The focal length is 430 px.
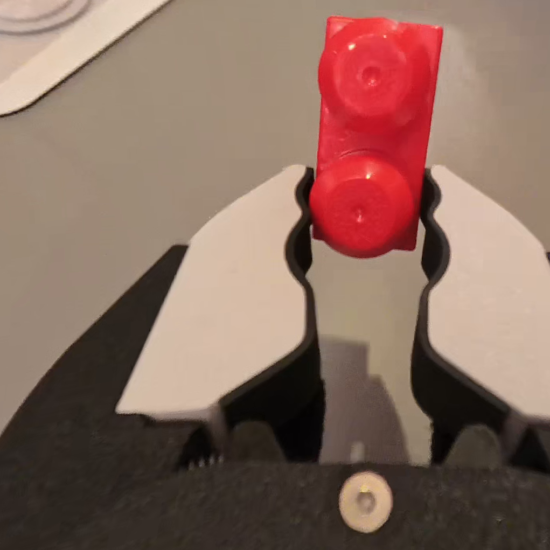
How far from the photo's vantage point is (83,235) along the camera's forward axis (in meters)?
0.285

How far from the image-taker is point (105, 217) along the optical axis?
0.949 ft

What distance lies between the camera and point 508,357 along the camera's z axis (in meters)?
0.067

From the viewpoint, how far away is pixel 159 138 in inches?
12.34

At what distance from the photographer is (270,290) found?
8.6 cm

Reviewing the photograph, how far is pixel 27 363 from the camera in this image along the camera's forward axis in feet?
0.843

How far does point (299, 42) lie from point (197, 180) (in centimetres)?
16.0

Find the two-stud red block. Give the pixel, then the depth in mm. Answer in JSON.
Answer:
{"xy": [376, 112], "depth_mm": 94}

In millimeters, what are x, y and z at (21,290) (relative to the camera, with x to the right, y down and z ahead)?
(-132, 4, 274)

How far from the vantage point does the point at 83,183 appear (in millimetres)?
302

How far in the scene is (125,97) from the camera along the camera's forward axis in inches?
13.12

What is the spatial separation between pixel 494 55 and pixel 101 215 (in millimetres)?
329

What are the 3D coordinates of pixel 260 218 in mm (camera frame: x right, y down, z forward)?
(-3, -14, 103)
